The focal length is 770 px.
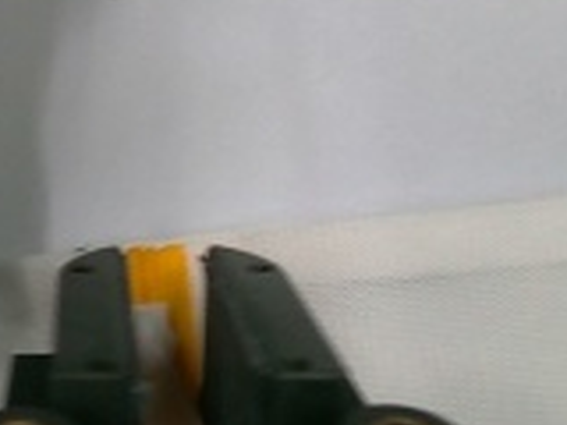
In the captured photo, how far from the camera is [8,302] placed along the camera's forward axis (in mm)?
109

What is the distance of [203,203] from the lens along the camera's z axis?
5.15 inches

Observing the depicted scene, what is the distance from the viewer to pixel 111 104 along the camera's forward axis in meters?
0.14

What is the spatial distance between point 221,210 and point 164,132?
0.062 feet

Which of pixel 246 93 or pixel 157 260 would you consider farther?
pixel 246 93

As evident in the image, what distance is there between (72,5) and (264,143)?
50 mm

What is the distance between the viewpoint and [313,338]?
2.96 inches

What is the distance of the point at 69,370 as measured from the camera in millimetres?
65

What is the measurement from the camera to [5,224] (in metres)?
0.13

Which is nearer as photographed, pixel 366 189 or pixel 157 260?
pixel 157 260

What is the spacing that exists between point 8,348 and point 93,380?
4.6 centimetres

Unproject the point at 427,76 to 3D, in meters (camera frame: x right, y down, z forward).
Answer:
(0.024, -0.024, 0.146)

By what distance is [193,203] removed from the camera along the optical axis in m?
0.13

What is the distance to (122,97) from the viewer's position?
0.14 metres

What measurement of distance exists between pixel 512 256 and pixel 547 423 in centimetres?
2.6

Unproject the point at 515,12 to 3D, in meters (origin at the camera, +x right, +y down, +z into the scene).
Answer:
(0.040, -0.036, 0.155)

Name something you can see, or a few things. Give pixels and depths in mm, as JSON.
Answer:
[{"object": "orange zip", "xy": [164, 274], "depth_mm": 105}]
